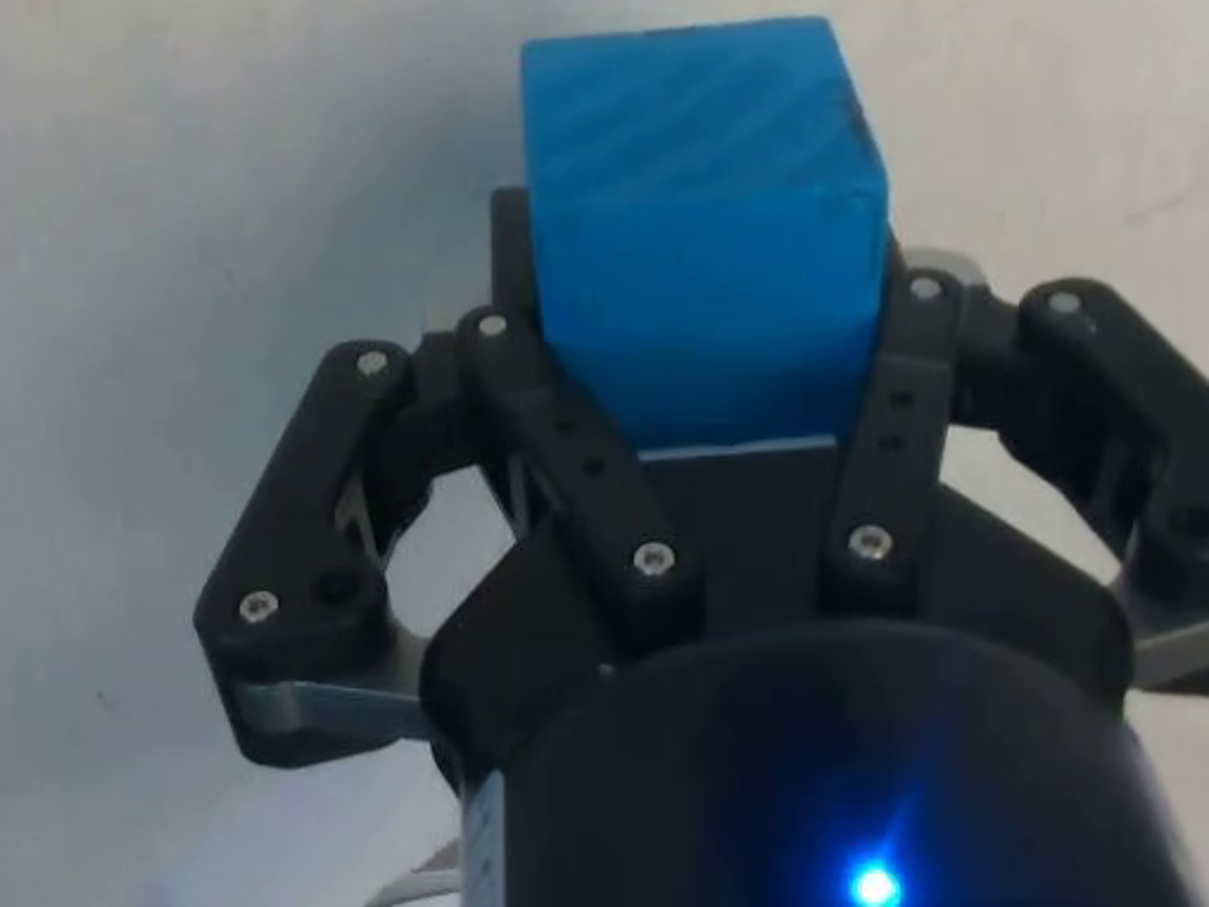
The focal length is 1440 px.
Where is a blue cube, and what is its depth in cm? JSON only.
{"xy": [678, 281], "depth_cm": 16.8}
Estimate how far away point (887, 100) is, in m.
0.324
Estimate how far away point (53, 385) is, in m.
0.362
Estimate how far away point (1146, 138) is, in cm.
33.5
